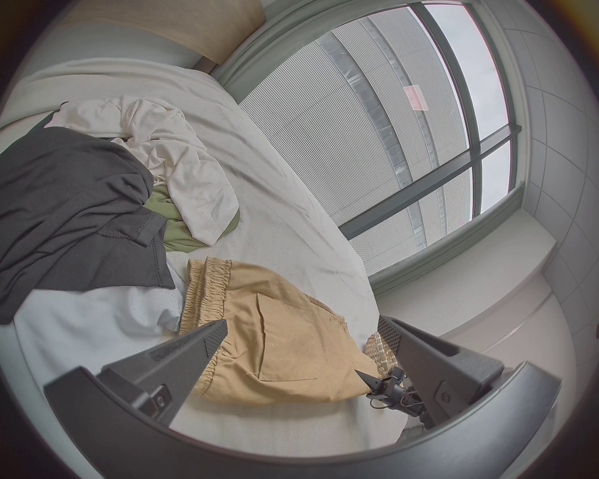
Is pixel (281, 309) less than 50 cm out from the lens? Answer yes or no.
Yes.
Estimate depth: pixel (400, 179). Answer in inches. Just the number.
48.7
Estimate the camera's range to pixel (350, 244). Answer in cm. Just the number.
154.1
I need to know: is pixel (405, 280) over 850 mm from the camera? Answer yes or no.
Yes.
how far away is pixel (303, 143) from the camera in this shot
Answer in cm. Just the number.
105.1
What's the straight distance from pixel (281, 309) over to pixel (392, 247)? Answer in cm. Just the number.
168.8
